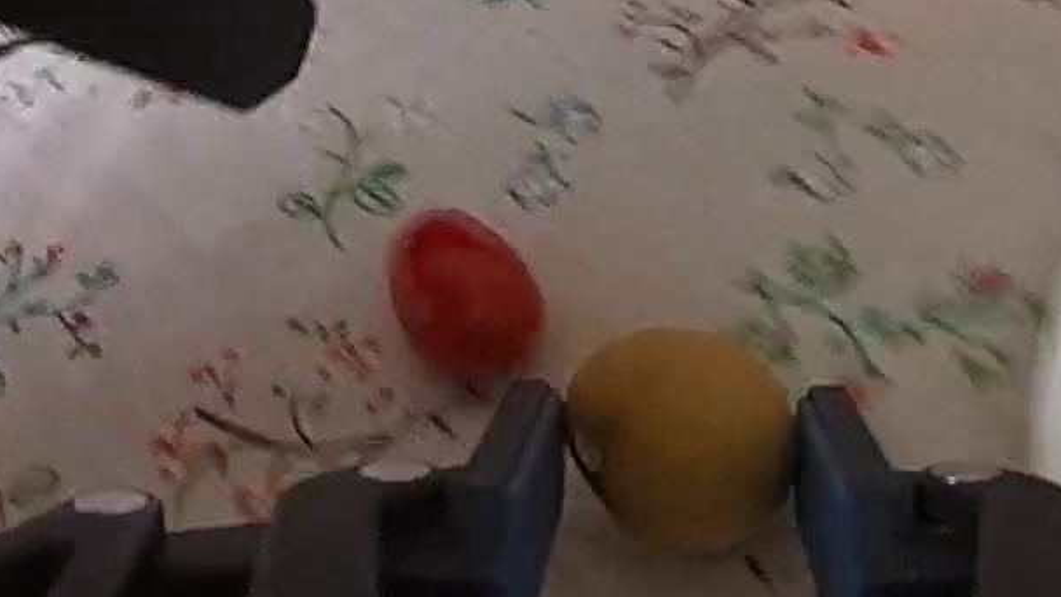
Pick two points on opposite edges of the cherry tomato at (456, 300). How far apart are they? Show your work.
Real size ≈ 2.1 cm
Edges: (406, 330), (525, 261)
Size in pixels = √((525 - 406)² + (330 - 261)²) = 138 px
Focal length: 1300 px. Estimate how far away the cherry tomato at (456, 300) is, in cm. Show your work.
Distance = focal length · real size / size in pixels = 1300 · 2.1 / 138 = 19.8 cm
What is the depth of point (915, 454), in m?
0.172
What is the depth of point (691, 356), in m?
0.141
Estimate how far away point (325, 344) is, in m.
0.200
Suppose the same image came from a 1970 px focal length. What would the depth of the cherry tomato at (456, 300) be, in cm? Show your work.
Distance = focal length · real size / size in pixels = 1970 · 2.1 / 138 = 30.0 cm
